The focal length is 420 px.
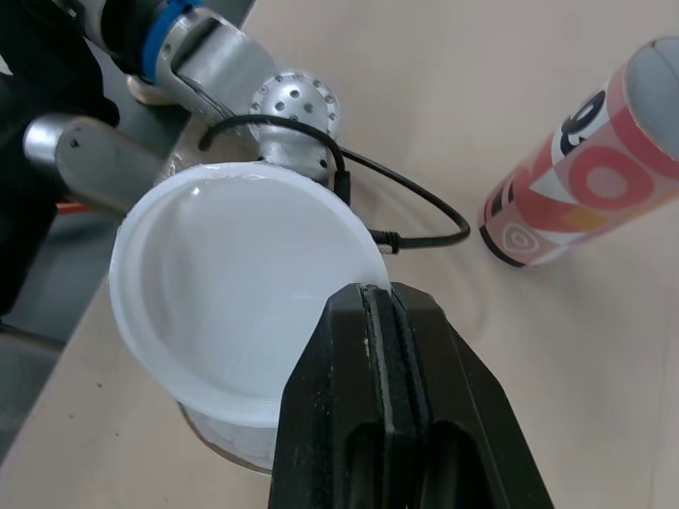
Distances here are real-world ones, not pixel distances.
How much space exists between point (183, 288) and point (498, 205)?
226mm

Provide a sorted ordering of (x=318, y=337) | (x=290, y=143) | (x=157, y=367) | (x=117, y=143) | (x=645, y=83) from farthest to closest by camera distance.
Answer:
1. (x=117, y=143)
2. (x=290, y=143)
3. (x=645, y=83)
4. (x=157, y=367)
5. (x=318, y=337)

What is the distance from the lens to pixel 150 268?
108 mm

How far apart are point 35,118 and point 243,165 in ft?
1.387

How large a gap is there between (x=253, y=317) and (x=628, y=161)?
0.591ft

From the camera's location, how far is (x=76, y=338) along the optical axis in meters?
0.257

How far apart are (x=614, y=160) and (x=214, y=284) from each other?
187 mm

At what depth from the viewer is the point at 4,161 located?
372 mm

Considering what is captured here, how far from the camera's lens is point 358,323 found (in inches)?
2.82

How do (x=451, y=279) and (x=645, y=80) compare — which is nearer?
(x=645, y=80)

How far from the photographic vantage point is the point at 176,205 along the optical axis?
106 mm

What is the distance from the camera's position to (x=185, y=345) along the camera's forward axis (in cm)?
11.2

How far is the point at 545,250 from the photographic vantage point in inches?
10.51

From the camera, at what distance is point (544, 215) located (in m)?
0.242

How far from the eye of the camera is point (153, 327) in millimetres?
109

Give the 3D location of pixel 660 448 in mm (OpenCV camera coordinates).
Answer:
(212, 128, 275)

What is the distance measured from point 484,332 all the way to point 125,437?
23.5 centimetres

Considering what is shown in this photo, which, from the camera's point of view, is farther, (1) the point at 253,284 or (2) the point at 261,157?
(2) the point at 261,157

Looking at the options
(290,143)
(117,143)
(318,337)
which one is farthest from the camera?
(117,143)

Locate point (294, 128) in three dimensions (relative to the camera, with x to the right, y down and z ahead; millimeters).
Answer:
(-28, -75, 243)

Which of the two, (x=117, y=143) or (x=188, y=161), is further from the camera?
(x=117, y=143)

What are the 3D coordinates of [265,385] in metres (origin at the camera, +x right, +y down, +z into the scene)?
(-0.020, 0.035, 0.111)

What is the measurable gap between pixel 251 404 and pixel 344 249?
47 mm
